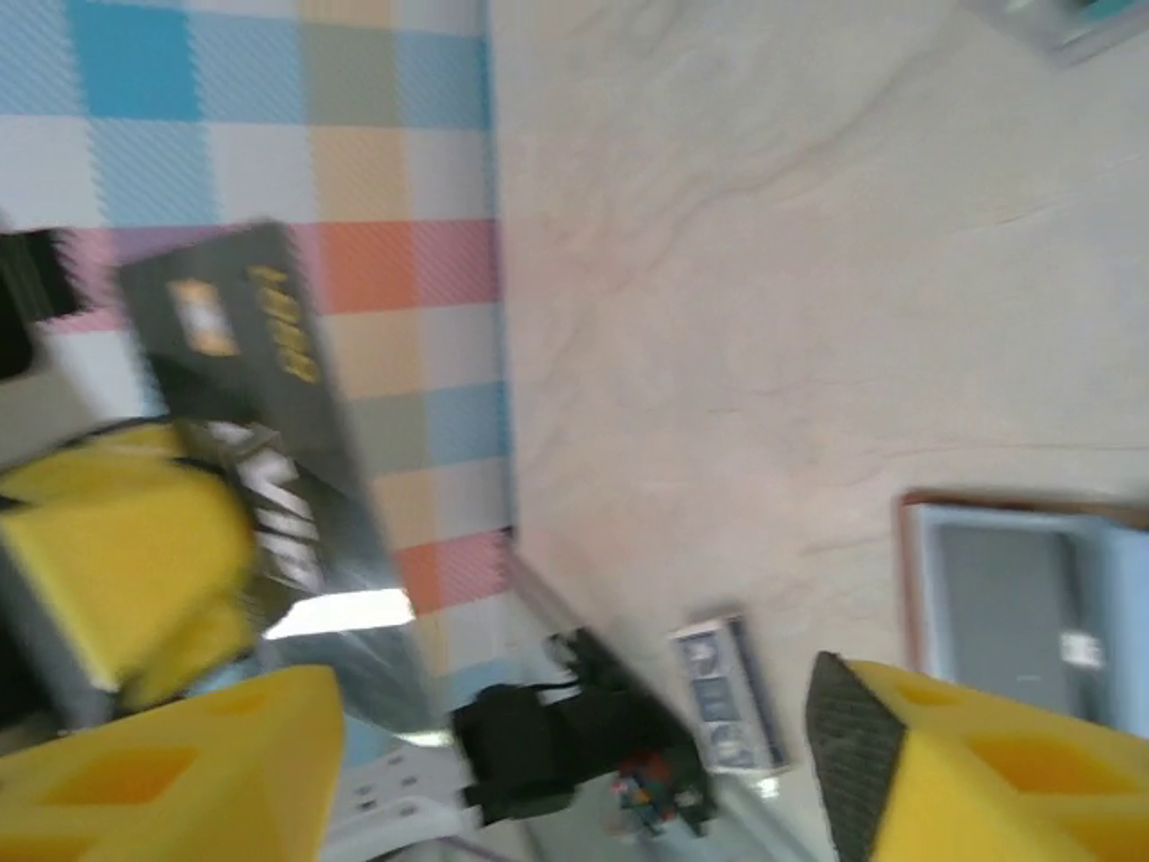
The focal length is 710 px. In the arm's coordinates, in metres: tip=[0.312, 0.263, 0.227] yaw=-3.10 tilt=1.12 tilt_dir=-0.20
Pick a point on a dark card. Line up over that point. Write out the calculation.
Dark card: at (266, 458)
Going straight down, the gripper lands: right of the picture
Gap right in the picture ≈ -0.044 m
Gap up in the picture ≈ 0.026 m
Picture right, in the arm's axes = (cos(yaw), sin(yaw)) = (cos(-3.10), sin(-3.10)) = (-0.999, -0.042)
Picture up, in the arm's axes = (-sin(yaw), cos(yaw)) = (0.042, -0.999)
Move = gap right * picture right + gap up * picture up = -0.044 * (-0.999, -0.042) + 0.026 * (0.042, -0.999) = (0.045, -0.024) m
New position = tip + move = (0.312, 0.263) + (0.045, -0.024) = (0.357, 0.239) m
Distance to move = sqrt(0.045^2 + (-0.024)^2) = 0.051 m
Lined up already (within 0.02 m)? 0.051 >= 0.02, so no
